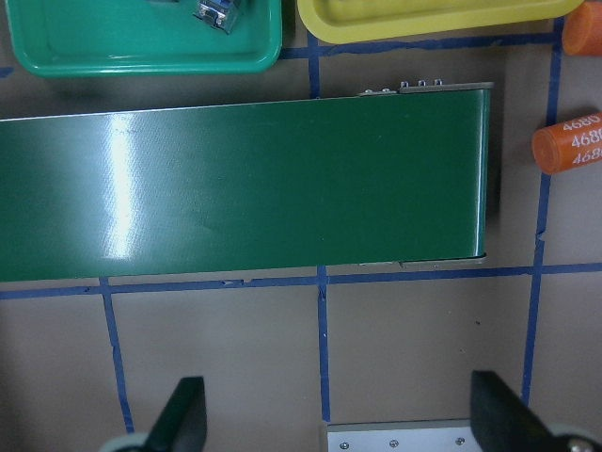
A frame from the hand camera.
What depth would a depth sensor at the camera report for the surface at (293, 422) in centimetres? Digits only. 54.1
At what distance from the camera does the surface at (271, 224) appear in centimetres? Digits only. 40.1
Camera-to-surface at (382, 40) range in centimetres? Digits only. 42.2
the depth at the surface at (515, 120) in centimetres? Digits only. 44.2
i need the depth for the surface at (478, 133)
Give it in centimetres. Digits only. 37.8
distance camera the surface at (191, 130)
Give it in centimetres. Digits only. 38.2
